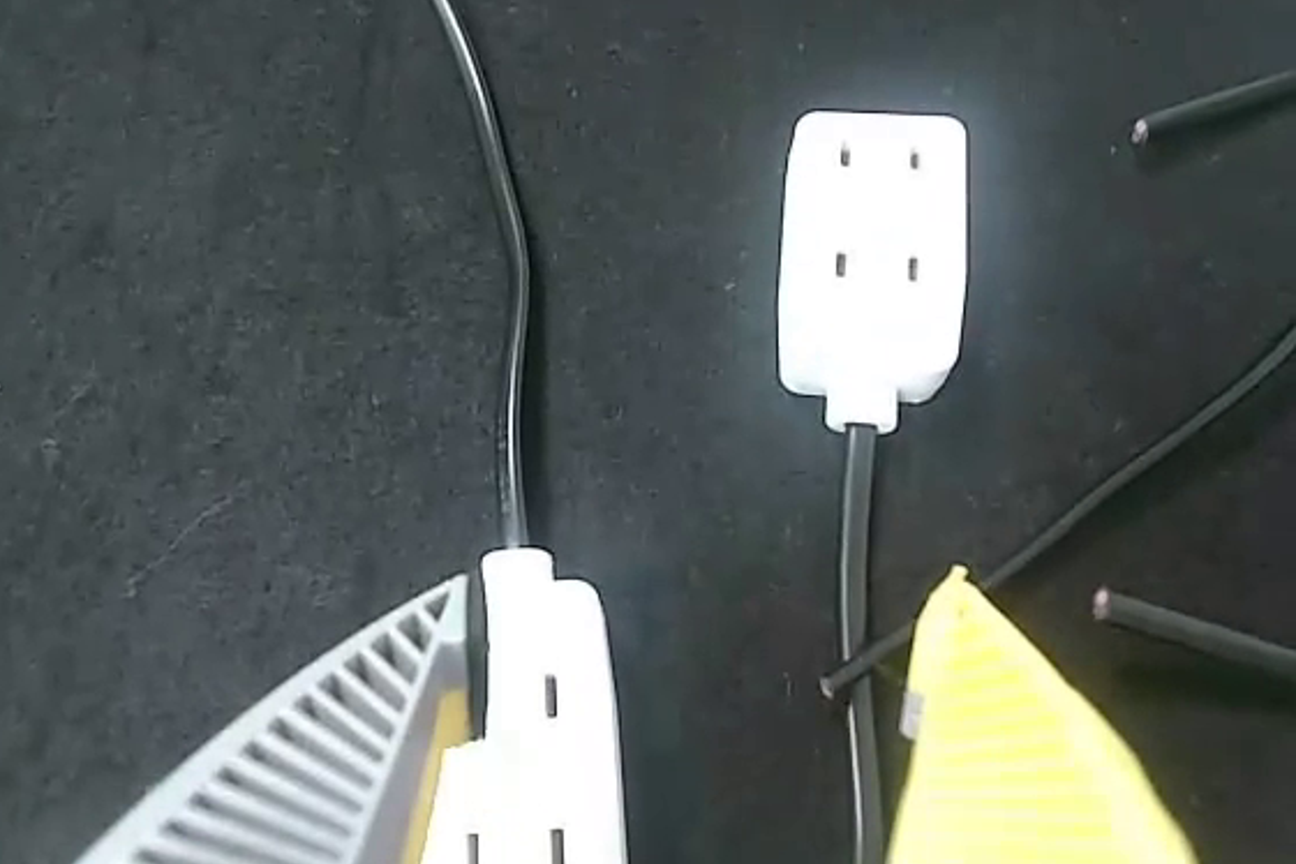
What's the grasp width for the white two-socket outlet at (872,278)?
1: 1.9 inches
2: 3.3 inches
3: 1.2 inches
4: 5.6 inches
3
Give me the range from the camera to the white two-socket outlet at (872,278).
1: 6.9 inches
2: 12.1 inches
1
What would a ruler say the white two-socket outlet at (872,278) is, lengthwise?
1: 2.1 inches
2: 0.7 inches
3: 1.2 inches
1
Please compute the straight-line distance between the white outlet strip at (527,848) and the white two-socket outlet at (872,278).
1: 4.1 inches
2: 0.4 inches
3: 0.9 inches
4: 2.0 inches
1
